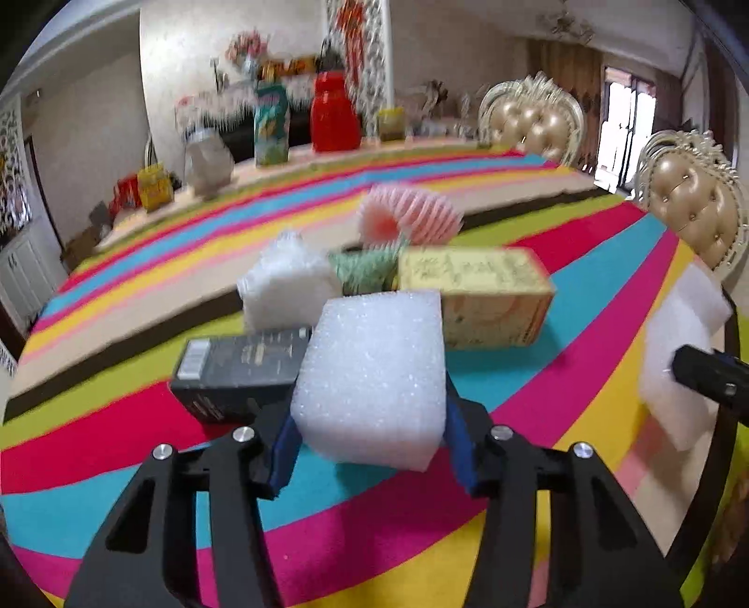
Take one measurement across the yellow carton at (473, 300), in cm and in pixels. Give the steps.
Real span ≈ 6.8 cm
Endpoints: (472, 348), (475, 247)
Span in the image = sqrt((475 - 472)^2 + (348 - 247)^2) = 101 px
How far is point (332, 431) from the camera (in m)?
0.090
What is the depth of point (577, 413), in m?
0.140
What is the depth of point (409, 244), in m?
0.225
